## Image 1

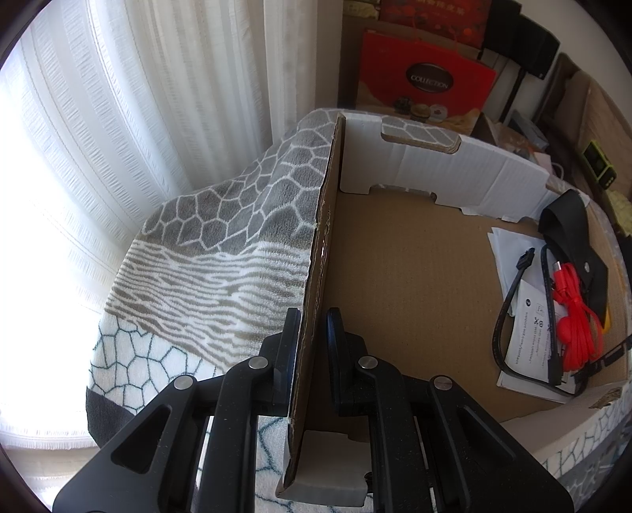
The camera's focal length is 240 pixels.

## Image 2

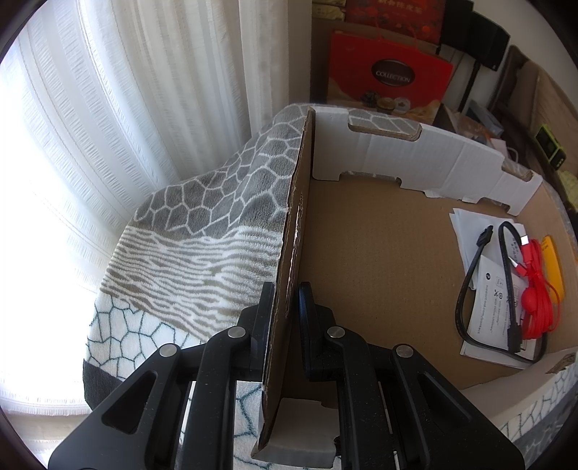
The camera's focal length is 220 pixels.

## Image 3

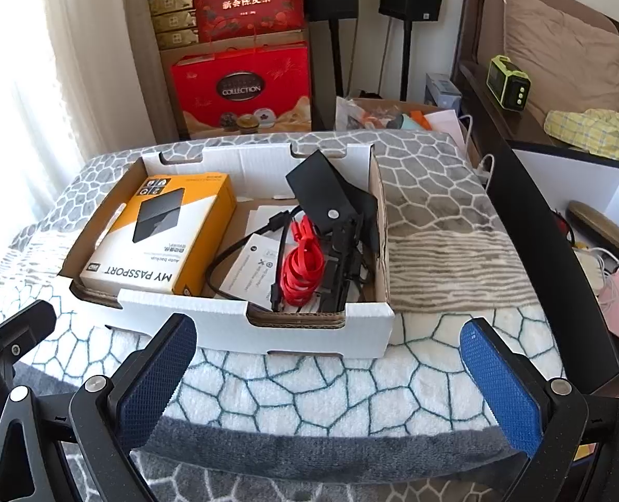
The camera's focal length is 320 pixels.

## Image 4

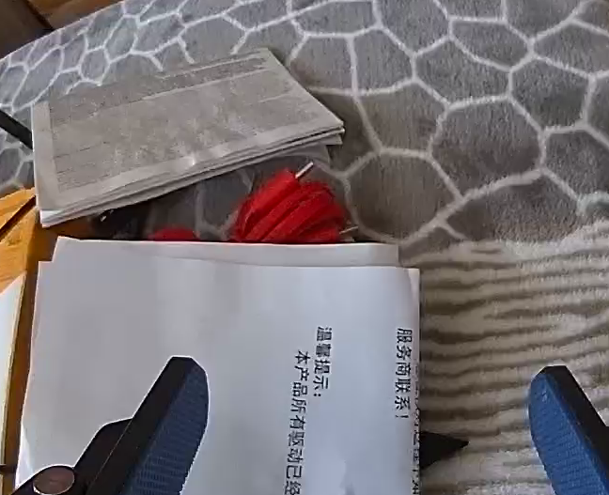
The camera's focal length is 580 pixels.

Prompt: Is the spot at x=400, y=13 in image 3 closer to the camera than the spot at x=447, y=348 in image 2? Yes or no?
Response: No

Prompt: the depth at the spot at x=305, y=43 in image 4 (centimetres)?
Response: About 23.8 cm

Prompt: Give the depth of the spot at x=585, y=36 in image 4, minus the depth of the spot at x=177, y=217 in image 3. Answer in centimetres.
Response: -7.1 cm

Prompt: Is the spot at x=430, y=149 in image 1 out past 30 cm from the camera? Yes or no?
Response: No

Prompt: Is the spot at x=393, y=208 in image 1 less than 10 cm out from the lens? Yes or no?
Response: No

